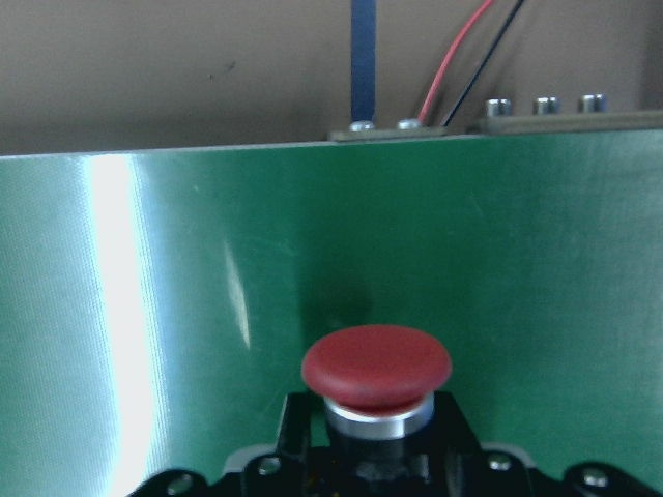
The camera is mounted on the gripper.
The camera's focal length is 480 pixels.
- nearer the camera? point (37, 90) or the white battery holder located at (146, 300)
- I'd need a view that shows the white battery holder, and this one doesn't.
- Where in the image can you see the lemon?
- No lemon in view, so I can't say.
